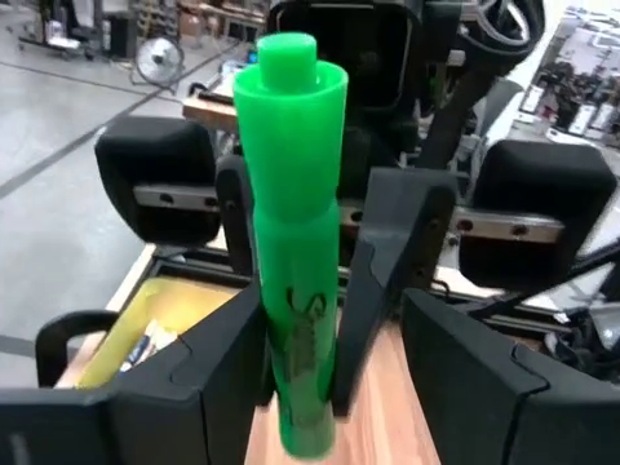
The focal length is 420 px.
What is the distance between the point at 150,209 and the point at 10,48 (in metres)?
6.151

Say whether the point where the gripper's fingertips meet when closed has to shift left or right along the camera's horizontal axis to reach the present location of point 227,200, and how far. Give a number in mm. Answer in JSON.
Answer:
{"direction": "left", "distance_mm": 39}

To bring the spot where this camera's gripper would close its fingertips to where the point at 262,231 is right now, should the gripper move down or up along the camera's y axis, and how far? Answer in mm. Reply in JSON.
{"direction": "up", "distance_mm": 20}

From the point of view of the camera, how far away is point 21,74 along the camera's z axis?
4.281 m

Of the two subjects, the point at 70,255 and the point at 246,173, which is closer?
the point at 246,173

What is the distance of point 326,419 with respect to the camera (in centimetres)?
12.1

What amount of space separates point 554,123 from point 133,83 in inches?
205.57

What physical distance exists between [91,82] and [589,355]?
5.322 m

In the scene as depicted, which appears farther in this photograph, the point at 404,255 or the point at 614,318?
the point at 614,318

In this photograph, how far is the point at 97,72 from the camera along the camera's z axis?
4.978 m

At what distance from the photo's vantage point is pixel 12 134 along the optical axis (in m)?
3.090

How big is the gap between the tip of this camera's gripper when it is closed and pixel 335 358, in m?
0.015

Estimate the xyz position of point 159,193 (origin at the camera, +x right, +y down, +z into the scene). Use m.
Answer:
(-0.063, -0.016, 0.173)

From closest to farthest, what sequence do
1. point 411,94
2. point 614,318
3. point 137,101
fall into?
point 411,94, point 614,318, point 137,101

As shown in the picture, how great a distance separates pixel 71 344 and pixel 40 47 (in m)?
6.107

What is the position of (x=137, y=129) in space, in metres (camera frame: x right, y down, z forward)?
(-0.068, -0.041, 0.164)

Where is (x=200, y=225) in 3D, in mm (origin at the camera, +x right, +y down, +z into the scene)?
(-50, -3, 193)

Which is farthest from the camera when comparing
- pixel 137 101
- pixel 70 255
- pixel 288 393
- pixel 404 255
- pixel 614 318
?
pixel 137 101

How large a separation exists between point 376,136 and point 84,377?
0.372 m

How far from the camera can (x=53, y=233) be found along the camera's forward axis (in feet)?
7.008

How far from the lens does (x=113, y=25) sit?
4778 millimetres

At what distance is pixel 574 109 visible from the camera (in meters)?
5.146

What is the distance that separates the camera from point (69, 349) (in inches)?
18.71

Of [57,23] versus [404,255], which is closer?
[404,255]

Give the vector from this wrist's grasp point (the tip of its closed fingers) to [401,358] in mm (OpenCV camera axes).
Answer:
(121, 159, 484)

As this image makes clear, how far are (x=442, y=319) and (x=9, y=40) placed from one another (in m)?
6.438

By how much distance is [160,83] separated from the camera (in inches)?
189.89
